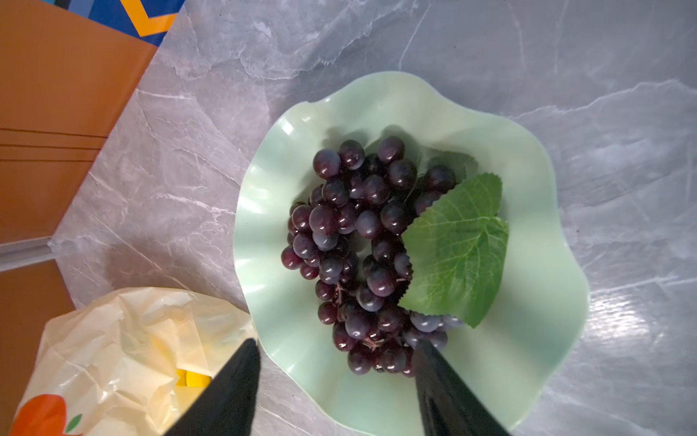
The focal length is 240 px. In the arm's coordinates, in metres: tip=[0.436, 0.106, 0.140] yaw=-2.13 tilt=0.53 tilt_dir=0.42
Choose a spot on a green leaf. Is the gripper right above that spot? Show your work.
Green leaf: at (73, 423)
Spot straight below the gripper: (392, 278)
Gap right in the image ≈ -0.304 m
Gap up in the image ≈ -0.180 m
Image right, in the arm's axes = (cos(yaw), sin(yaw)) = (cos(-2.13), sin(-2.13)) = (-0.531, -0.848)
Image up, in the arm's axes = (-sin(yaw), cos(yaw)) = (0.848, -0.531)
Move = gap right · image right + gap up · image up = -0.304 · (-0.531, -0.848) + (-0.180) · (0.848, -0.531) = (0.009, 0.353) m
New position = tip + move = (0.436, 0.106) + (0.009, 0.353) = (0.445, 0.459) m
Length of the move = √(0.009² + 0.353²) = 0.353 m
Lined up (within 0.02 m)? 0.353 ≥ 0.02, so no
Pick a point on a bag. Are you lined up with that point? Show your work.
Bag: at (114, 348)
Spot straight below the gripper: (392, 278)
Gap right in the image ≈ -0.301 m
Gap up in the image ≈ -0.125 m
Image right, in the arm's axes = (cos(yaw), sin(yaw)) = (cos(-2.13), sin(-2.13)) = (-0.531, -0.848)
Image up, in the arm's axes = (-sin(yaw), cos(yaw)) = (0.848, -0.531)
Move = gap right · image right + gap up · image up = -0.301 · (-0.531, -0.848) + (-0.125) · (0.848, -0.531) = (0.054, 0.322) m
New position = tip + move = (0.436, 0.106) + (0.054, 0.322) = (0.490, 0.428) m
Length of the move = √(0.054² + 0.322²) = 0.326 m
Lined up (within 0.02 m)? 0.326 ≥ 0.02, so no
